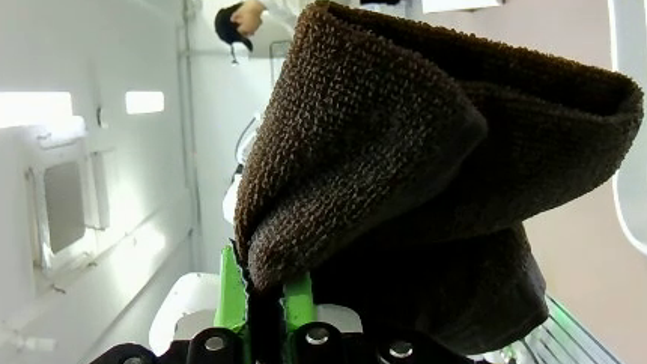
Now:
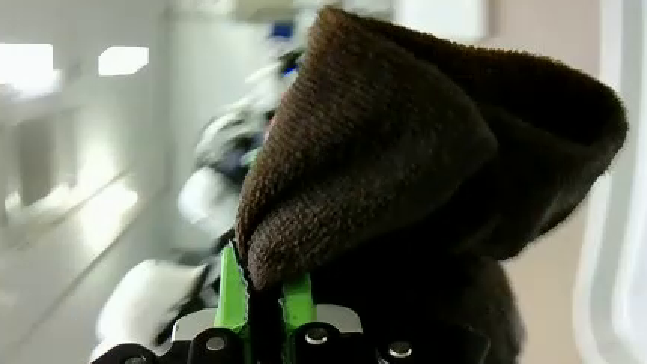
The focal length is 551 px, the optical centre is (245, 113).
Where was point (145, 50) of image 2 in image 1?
[164, 95]
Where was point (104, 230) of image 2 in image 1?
[135, 276]
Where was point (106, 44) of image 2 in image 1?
[128, 86]
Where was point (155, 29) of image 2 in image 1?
[175, 68]
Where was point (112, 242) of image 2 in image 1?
[142, 287]
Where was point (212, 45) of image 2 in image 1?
[232, 83]
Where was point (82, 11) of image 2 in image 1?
[102, 54]
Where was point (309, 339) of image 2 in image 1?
on the gripper
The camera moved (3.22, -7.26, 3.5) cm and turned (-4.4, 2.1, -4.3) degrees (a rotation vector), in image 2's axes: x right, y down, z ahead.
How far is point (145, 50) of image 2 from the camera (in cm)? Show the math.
In image 1: (164, 95)
Lens distortion: small
With the camera's turn undone = (164, 95) rotated by (4.4, -2.1, 4.3) degrees = (146, 45)
Parallax in y = 45 - 50 = -5 px, too small to triangulate
Depth by eye ~ 491.4 cm
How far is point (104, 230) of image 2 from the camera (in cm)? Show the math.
In image 1: (135, 276)
Lens distortion: too large to triangulate
Depth by eye ~ 406.7 cm
